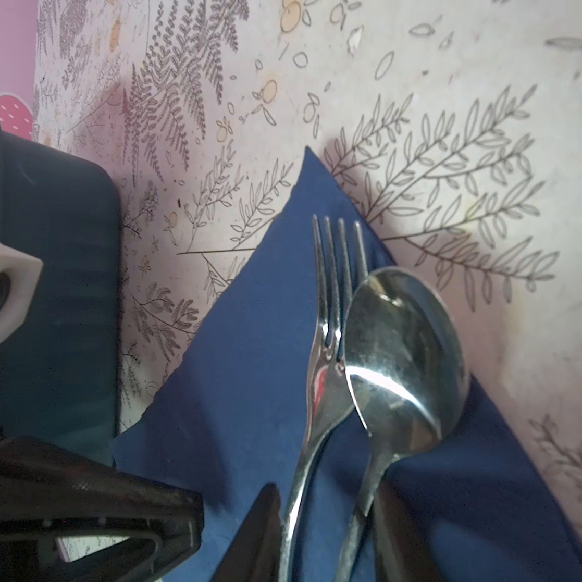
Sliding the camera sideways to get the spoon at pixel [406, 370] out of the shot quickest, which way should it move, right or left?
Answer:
left
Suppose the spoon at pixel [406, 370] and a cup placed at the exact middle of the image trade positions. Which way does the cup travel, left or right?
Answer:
right
